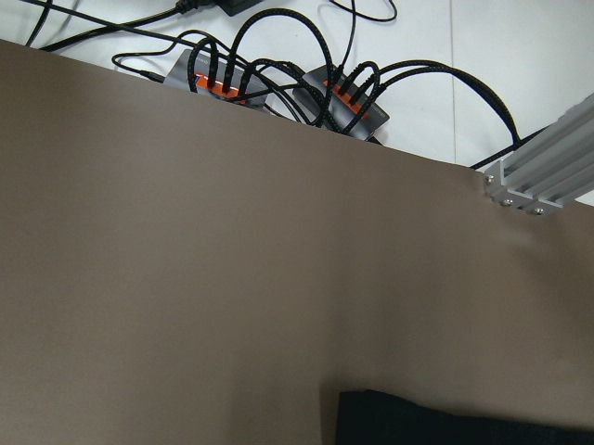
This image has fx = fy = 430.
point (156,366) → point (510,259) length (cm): 30.9
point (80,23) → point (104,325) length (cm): 34.0
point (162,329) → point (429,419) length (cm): 19.7
